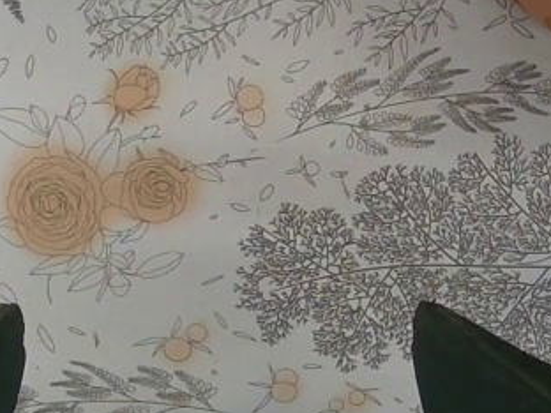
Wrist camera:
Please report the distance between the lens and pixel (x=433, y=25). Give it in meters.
Around 0.269 meters
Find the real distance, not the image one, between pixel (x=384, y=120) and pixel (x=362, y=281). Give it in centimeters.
Around 6.4 centimeters
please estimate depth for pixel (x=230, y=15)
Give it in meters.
Around 0.267 meters
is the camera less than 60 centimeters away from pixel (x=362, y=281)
Yes
